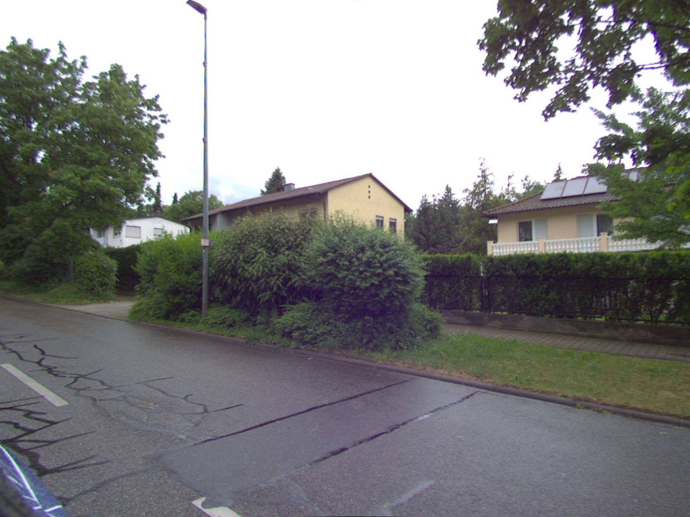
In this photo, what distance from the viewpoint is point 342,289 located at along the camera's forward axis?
27.4ft

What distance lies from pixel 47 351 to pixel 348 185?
27585 millimetres

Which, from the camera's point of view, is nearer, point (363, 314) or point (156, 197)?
point (363, 314)

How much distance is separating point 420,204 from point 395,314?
55.3m

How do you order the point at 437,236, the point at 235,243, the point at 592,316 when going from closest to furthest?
the point at 592,316 < the point at 235,243 < the point at 437,236

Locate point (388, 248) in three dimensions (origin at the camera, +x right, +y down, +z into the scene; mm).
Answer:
(860, -183, 8430)

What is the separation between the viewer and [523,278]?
10587 millimetres

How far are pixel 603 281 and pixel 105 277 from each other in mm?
20481

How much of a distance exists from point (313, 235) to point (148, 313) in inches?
244

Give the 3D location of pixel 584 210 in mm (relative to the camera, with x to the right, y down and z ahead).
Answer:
(13437, -2646, 23571)

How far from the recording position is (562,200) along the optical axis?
2506 centimetres

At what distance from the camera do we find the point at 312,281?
10061mm

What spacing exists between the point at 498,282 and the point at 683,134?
605 centimetres

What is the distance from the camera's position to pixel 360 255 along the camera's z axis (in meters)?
7.88

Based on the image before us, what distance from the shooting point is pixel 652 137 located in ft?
19.0

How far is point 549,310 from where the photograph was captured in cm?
997

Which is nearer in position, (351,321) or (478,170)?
(351,321)

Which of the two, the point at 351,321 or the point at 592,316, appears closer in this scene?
the point at 351,321

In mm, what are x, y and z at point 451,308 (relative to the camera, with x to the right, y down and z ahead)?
(2901, 1327, 11578)

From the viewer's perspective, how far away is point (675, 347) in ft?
26.8

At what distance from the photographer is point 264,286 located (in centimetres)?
973

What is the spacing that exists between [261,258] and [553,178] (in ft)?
142

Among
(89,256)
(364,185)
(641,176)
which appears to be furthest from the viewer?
(364,185)
